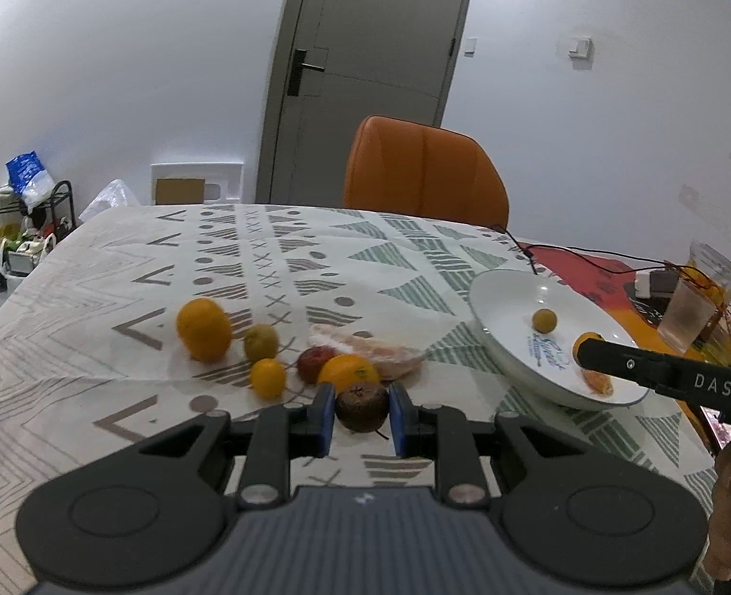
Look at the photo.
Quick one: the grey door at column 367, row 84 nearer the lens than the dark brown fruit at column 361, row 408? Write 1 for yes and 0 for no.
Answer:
0
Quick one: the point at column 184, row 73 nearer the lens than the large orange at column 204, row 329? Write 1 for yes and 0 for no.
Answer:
0
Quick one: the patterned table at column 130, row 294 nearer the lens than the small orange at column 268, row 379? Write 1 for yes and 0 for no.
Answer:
0
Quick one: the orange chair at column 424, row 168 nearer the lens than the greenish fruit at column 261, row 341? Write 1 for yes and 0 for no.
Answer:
0
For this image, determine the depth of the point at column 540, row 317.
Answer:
approximately 0.327 m
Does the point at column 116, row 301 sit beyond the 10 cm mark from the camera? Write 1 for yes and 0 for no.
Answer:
1
